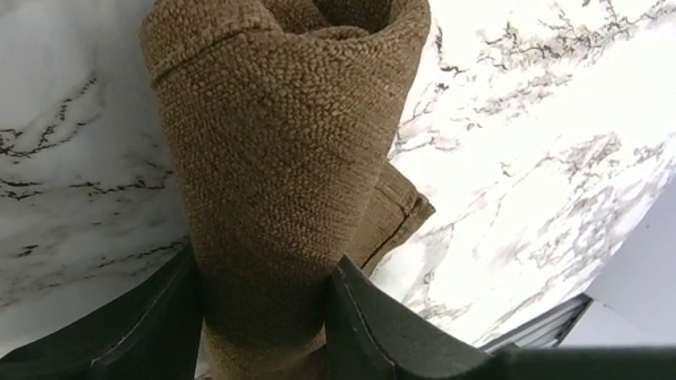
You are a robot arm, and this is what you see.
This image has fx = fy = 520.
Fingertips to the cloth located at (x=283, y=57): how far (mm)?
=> 78
